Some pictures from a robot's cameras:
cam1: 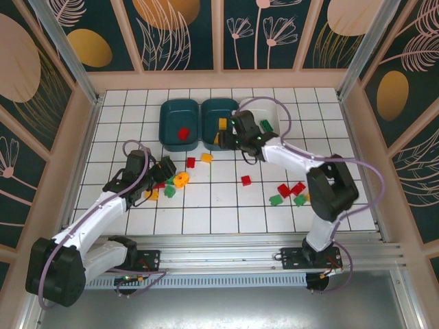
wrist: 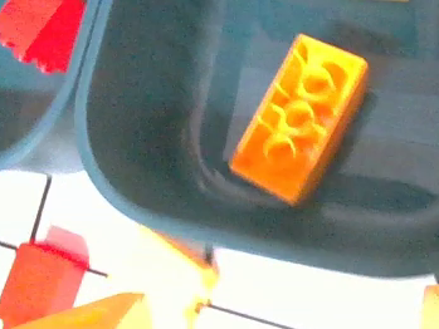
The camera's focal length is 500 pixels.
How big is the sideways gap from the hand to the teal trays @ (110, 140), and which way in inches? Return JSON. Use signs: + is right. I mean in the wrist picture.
{"right_in": -2.5}
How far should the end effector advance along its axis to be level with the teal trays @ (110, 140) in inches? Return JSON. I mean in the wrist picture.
{"result_in": 3.9}
